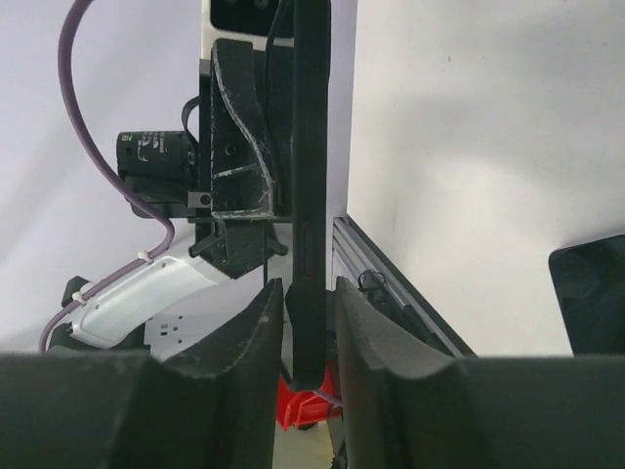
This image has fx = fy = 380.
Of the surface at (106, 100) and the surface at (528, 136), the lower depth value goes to the surface at (528, 136).
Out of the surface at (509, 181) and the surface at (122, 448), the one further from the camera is the surface at (509, 181).
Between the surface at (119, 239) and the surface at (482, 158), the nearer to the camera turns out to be the surface at (482, 158).
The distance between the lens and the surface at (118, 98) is 0.648 m.
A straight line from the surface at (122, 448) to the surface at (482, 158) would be 0.364 m long.
